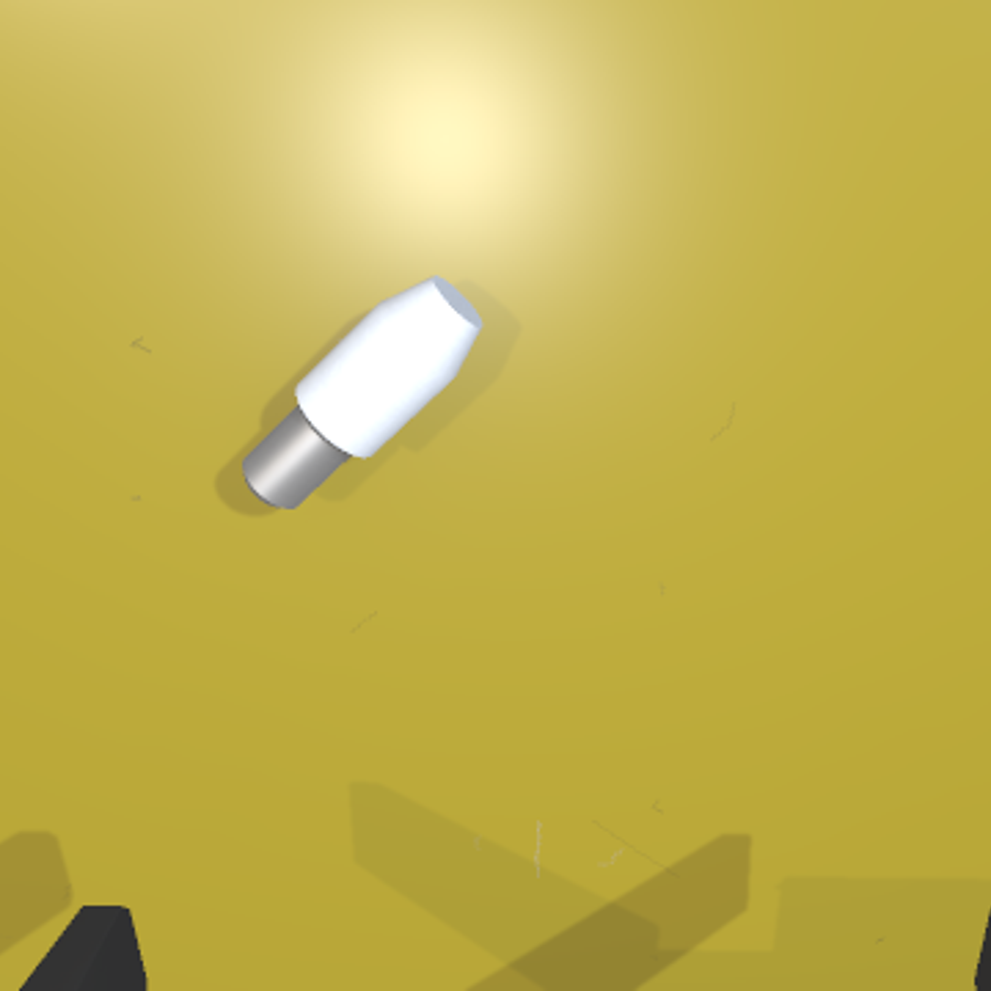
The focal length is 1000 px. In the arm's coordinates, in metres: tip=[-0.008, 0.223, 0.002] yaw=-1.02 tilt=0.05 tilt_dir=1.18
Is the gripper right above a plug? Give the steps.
Plug: pixel (364, 389)
Going straight down, the gripper lands at: (577, 760)
Offset right in the picture: about -0.025 m
Offset up in the picture: about 0.062 m
Picture right, in the arm's axes = (cos(yaw), sin(yaw)) = (cos(-1.02), sin(-1.02)) = (0.523, -0.852)
Picture up, in the arm's axes = (-sin(yaw), cos(yaw)) = (0.852, 0.523)
Move = offset right * picture right + offset up * picture up = -0.025 * (0.523, -0.852) + 0.062 * (0.852, 0.523) = (0.040, 0.054) m
Target = tip + move = (-0.008, 0.223) + (0.040, 0.054) = (0.032, 0.277) m
Length of the move = sqrt(0.040^2 + 0.054^2) = 0.067 m
Lined up (within 0.02 m)? 0.067 >= 0.02, so no
